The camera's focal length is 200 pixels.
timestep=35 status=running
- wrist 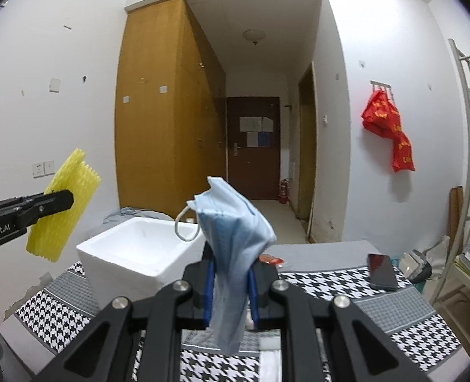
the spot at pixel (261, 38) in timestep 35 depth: 2.10 meters
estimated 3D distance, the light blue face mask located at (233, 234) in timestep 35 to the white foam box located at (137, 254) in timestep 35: 0.37 meters
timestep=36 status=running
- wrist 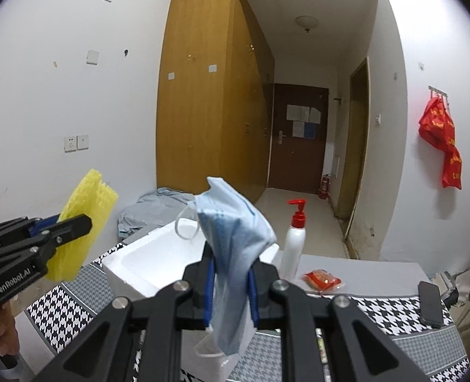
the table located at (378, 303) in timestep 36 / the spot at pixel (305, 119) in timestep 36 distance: 3.65 meters
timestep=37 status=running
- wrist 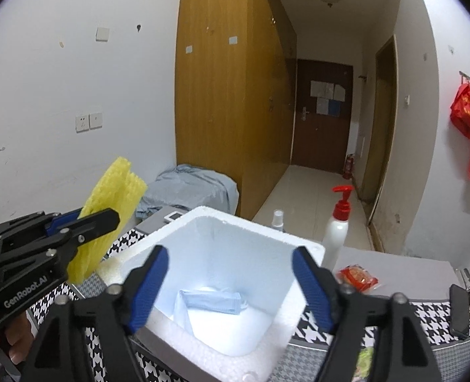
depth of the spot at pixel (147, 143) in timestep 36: 1.48 meters
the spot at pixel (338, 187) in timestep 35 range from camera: 1.45 meters
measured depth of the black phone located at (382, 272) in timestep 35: 0.39 meters
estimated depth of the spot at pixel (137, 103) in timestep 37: 1.12 meters
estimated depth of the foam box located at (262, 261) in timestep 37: 0.24 meters
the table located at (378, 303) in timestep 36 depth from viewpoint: 0.32 meters
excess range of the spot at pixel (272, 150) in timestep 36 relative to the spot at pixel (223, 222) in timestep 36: 3.69 meters
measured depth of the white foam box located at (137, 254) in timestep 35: 0.38 meters
